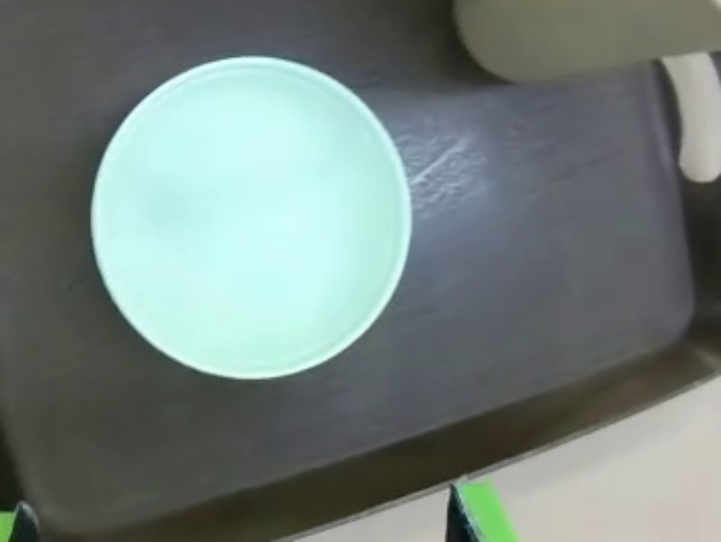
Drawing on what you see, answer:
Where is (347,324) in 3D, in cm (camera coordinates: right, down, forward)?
(-0.5, 2.0, 27.7)

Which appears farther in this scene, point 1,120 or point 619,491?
point 619,491

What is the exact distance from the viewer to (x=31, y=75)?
0.927 ft

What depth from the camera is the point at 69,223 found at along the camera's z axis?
0.957ft

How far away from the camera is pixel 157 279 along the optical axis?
26.1 centimetres

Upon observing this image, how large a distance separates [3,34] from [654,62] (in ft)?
1.055

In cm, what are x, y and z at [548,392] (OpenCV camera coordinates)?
(9.5, 6.0, 36.5)

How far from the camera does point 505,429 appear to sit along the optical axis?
0.346m

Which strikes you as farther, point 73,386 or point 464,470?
point 464,470

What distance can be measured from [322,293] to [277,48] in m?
0.111

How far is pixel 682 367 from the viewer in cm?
37.5

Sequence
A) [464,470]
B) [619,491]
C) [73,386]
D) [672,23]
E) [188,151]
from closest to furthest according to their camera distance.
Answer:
1. [672,23]
2. [188,151]
3. [73,386]
4. [464,470]
5. [619,491]

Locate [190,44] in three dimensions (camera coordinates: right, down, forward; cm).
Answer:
(-7.1, -9.6, 30.1)

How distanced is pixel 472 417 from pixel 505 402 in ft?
0.062

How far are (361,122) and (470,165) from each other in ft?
0.285

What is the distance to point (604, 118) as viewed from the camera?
0.364 m

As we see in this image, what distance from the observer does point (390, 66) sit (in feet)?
1.076

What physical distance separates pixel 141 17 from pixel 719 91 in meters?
0.318

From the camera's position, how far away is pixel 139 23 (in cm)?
29.4

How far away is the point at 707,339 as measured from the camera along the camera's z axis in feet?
1.261

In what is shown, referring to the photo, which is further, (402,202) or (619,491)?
(619,491)

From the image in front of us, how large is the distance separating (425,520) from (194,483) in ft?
0.383

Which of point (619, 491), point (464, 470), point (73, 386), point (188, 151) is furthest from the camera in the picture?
point (619, 491)
